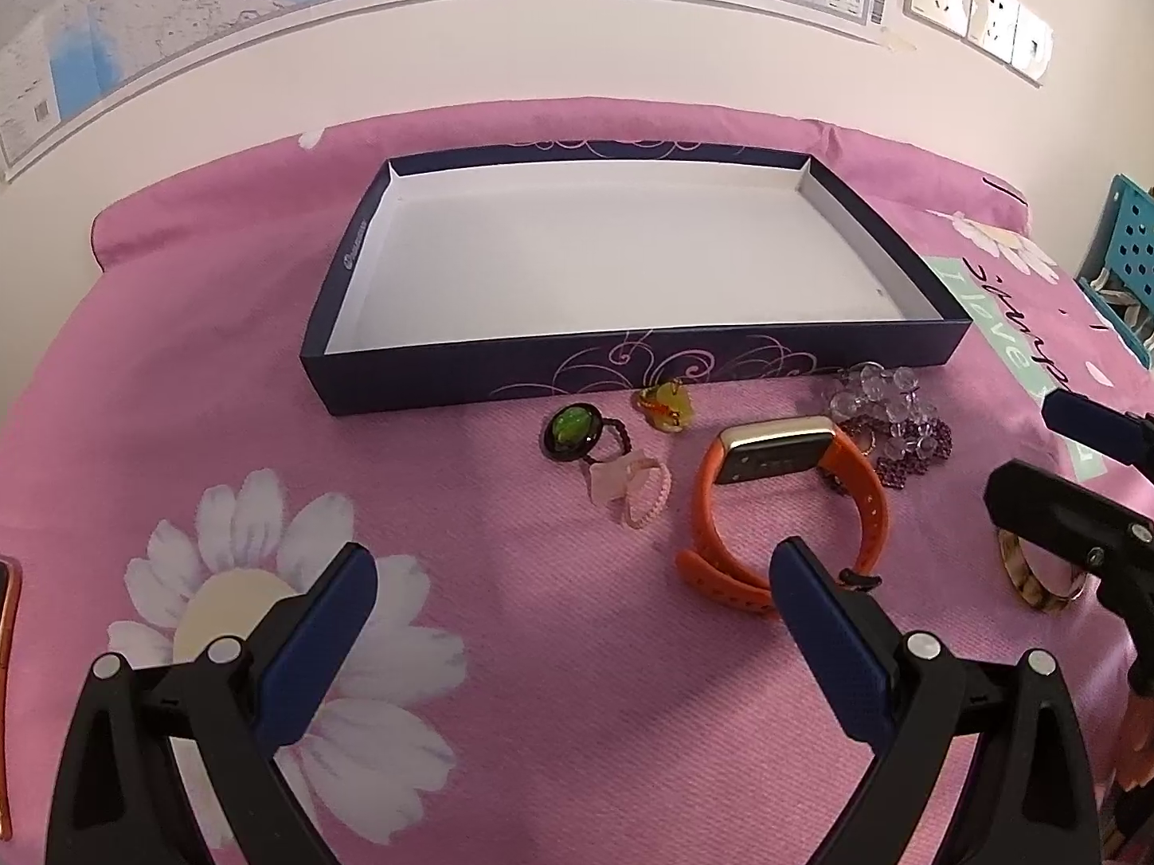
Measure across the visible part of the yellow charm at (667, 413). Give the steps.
True size ≈ 1.8 cm
Edge pixels: (658, 385), (674, 433)
Apparent size = √((674 - 658)² + (433 - 385)²) = 51 px
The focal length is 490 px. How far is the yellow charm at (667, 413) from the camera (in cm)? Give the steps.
Depth = focal length × true size / apparent size = 490 × 1.8 / 51 = 17.3 cm
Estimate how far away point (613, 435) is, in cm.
17.4
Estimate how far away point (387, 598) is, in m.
0.131
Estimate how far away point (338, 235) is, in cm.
27.6
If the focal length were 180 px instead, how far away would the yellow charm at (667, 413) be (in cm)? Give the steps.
Depth = focal length × true size / apparent size = 180 × 1.8 / 51 = 6.4 cm
